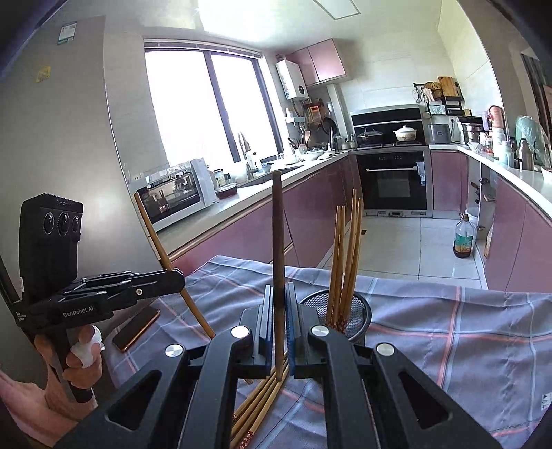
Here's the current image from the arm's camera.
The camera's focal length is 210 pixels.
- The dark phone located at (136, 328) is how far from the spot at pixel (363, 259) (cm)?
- That's roughly 165.7 centimetres.
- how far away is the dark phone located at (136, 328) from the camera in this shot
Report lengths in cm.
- About 39.3 centimetres.
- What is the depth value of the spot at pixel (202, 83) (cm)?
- Depth: 140.8 centimetres.
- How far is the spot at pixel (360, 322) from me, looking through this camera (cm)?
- The spot at pixel (360, 322) sits about 21.6 centimetres away.
